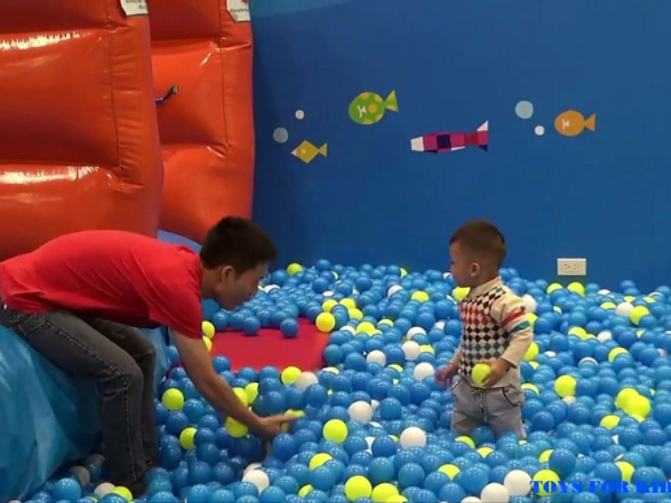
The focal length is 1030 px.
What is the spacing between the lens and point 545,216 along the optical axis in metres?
4.13

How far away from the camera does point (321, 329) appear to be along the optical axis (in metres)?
3.50

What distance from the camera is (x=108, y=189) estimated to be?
9.38ft

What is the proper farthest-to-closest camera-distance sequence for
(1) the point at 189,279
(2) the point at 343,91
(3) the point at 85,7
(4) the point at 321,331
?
1. (2) the point at 343,91
2. (4) the point at 321,331
3. (3) the point at 85,7
4. (1) the point at 189,279

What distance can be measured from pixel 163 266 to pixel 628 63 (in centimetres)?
233

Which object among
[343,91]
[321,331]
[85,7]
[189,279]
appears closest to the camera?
[189,279]

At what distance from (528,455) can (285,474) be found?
0.55 m

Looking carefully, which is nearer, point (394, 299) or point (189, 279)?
point (189, 279)

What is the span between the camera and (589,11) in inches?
155

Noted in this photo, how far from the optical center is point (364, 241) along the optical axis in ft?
14.3

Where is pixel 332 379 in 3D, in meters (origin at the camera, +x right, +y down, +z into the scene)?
(-0.01, 0.36, 2.85)

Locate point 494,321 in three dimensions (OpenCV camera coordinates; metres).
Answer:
(0.39, 0.17, 2.50)

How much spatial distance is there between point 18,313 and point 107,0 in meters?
0.96

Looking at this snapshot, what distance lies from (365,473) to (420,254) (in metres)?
2.08

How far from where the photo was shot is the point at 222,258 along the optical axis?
2.29 m

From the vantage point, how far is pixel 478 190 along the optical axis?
4179 mm

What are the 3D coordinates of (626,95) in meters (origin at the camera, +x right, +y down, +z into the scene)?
(1.11, -0.60, 3.95)

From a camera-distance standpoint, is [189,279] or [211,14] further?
[211,14]

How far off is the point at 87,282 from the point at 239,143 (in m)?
1.68

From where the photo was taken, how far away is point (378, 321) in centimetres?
363

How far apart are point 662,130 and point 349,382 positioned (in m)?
1.83

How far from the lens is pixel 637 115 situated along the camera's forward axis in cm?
396

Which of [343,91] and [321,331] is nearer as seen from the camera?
[321,331]
